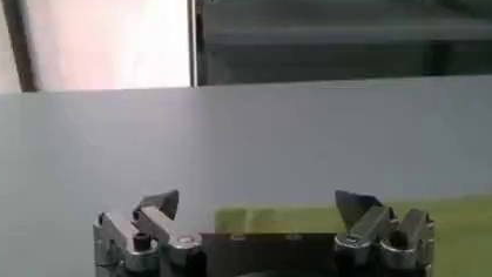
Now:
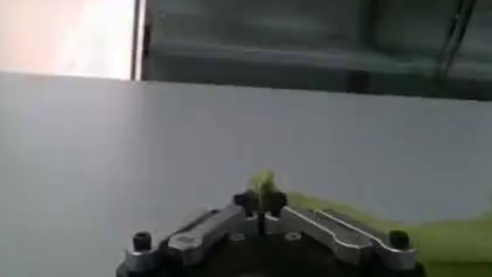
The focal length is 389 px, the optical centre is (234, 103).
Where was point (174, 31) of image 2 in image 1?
[226, 18]
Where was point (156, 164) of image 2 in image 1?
[205, 205]
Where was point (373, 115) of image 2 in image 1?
[477, 104]
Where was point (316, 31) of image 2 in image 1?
out of view
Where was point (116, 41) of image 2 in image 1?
[174, 33]
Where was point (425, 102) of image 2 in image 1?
out of view
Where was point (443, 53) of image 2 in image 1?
out of view
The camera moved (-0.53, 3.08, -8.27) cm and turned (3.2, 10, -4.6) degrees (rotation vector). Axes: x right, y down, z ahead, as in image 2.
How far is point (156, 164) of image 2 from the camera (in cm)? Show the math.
Same point in image 1: (205, 205)
Lens distortion: small
Without the rotation = (205, 205) rotated by (-3.2, -10, 4.6) degrees = (125, 227)
Parallax in y = 227 - 164 = 63 px
Pixels from centre = 227 - 103 = 124 px
Depth = (focal length * move down - pixels from centre * move ahead) / parallax = (389 * 3.08 - 124 * (-8.27)) / 63 = (1198.12 - (-1025.48)) / 63 = 2223.6 / 63 = 35.3 cm
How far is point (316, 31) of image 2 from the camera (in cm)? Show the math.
Same point in image 1: out of view, so can't triangulate
Estimated depth: about 162.0 cm
